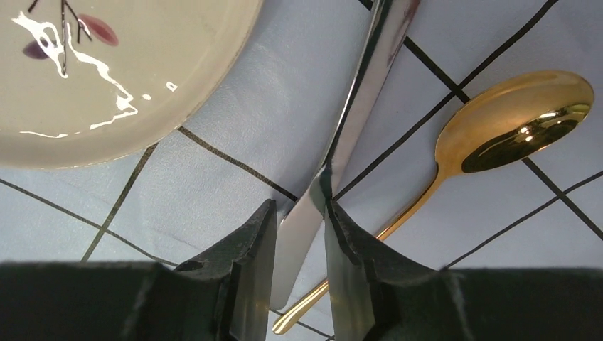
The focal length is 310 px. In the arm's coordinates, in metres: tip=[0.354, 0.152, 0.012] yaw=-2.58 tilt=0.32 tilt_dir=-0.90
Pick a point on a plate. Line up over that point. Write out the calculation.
Plate: pixel (116, 64)
Going straight down, the gripper lands at: (300, 205)
Gap right in the image: about -0.067 m
Gap up in the image: about 0.068 m
Image right, in the arm's axes = (cos(yaw), sin(yaw)) = (cos(-2.58), sin(-2.58)) = (-0.846, -0.533)
Image up, in the arm's axes = (-sin(yaw), cos(yaw)) = (0.533, -0.846)
Move = gap right * image right + gap up * image up = -0.067 * (-0.846, -0.533) + 0.068 * (0.533, -0.846) = (0.093, -0.022) m
Goal = tip + move = (0.354, 0.152) + (0.093, -0.022) = (0.447, 0.130) m
Length of the move = sqrt(0.093^2 + (-0.022)^2) = 0.096 m
Lined up to begin with (within 0.02 m)? 0.096 >= 0.02, so no
